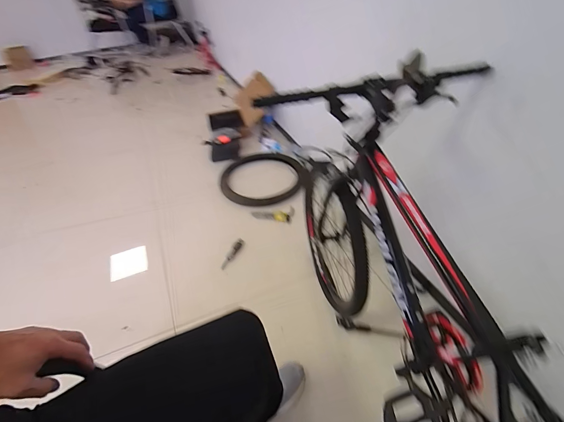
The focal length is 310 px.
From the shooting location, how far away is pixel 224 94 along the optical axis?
8.493ft

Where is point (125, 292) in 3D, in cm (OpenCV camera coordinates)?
(-76.5, 39.5, 150.9)

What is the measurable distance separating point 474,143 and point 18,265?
1.842m

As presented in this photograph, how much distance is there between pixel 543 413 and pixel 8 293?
1836mm

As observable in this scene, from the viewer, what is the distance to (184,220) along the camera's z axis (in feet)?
5.381

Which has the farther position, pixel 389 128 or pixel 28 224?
pixel 28 224

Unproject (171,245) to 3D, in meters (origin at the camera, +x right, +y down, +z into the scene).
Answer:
(-0.569, 0.174, 1.588)

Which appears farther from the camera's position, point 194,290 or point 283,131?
point 283,131

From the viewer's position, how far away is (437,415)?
1.776 feet

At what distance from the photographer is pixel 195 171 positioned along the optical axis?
179.5 cm

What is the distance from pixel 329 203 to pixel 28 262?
141.1cm

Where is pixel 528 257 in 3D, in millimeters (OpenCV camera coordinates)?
(665, 124, 862)

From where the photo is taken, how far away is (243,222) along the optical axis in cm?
155.4

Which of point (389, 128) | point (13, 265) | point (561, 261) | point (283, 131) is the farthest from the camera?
point (283, 131)

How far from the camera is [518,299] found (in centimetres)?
87.2

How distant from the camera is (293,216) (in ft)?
4.877

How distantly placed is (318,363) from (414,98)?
804 mm

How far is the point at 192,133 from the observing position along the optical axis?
225.9 cm

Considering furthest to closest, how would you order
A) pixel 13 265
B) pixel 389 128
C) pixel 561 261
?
pixel 13 265
pixel 561 261
pixel 389 128

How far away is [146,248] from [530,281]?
154.2 cm

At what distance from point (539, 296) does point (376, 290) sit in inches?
18.39

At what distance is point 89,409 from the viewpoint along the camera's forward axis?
0.491 m

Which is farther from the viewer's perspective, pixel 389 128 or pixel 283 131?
pixel 283 131
